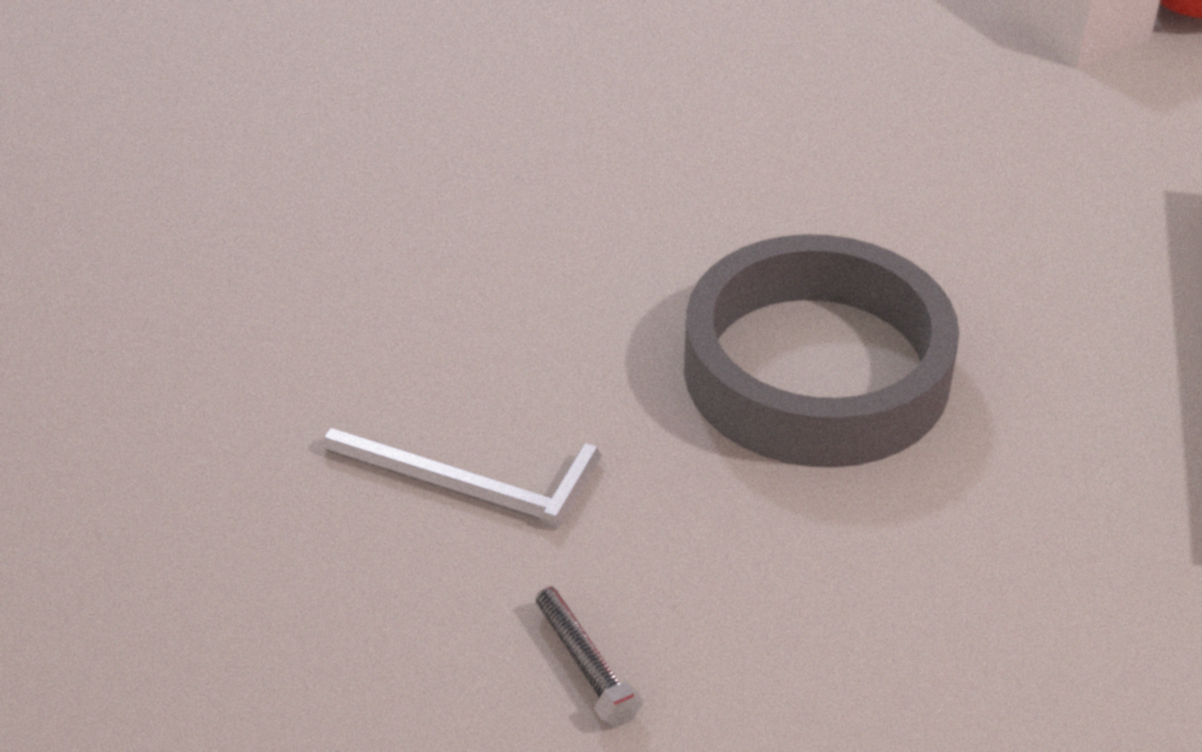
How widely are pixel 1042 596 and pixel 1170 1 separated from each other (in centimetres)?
33.7

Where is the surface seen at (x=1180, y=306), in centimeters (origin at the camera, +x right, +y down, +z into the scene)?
(21.4, -2.5, 71.0)

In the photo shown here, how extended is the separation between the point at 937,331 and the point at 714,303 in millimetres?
78

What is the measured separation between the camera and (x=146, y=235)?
29.07 inches

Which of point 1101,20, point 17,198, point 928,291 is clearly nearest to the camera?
point 928,291

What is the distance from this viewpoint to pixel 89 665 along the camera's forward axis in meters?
0.59

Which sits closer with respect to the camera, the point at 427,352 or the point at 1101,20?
the point at 427,352

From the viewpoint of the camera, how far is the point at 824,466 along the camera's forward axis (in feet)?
2.13

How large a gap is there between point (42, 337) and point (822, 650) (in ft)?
1.00

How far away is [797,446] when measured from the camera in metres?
0.65

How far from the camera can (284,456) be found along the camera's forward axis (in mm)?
654

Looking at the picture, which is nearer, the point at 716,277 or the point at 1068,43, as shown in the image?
the point at 716,277

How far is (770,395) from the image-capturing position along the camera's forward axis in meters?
0.64

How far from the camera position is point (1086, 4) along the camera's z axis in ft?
2.62

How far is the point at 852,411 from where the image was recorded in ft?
2.09

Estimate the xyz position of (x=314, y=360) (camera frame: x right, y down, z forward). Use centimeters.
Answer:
(-10.3, -0.6, 68.8)

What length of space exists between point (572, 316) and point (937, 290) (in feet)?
0.43
